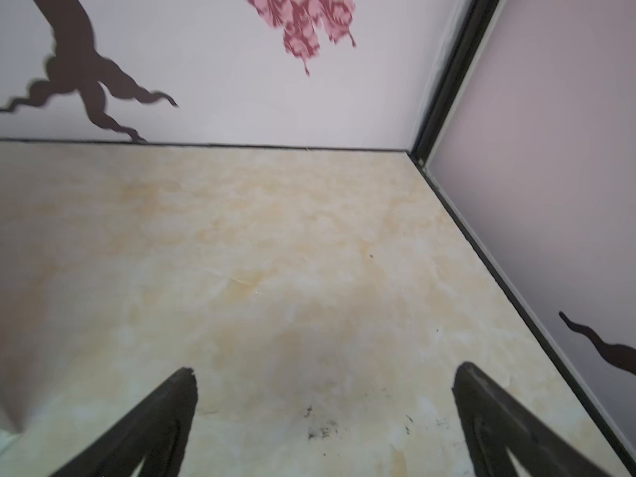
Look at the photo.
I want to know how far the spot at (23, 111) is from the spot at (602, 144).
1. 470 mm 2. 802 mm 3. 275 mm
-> 2. 802 mm
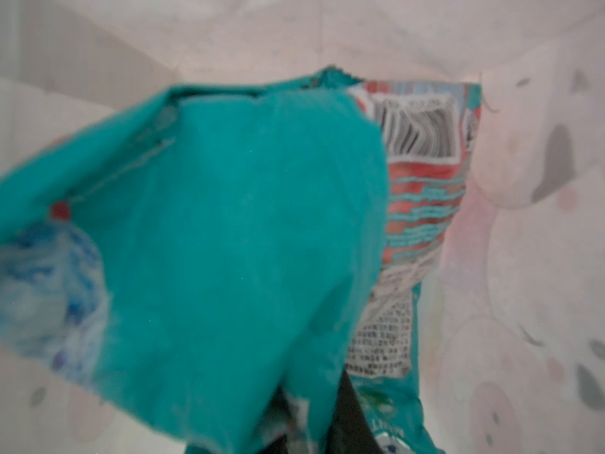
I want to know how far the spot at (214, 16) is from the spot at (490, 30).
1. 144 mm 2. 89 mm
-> 2. 89 mm
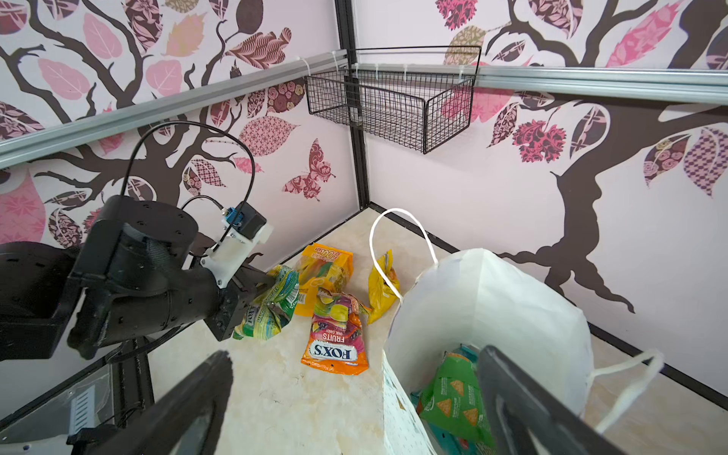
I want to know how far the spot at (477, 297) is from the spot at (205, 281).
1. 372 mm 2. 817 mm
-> 1. 372 mm
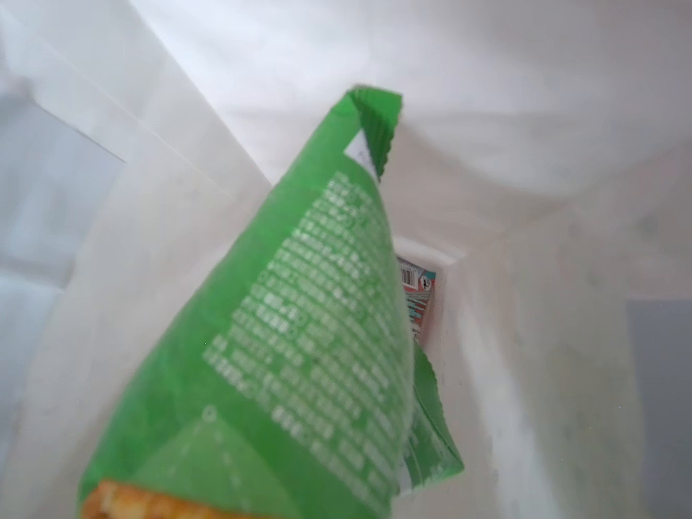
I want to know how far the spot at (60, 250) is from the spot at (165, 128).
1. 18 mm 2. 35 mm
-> 2. 35 mm
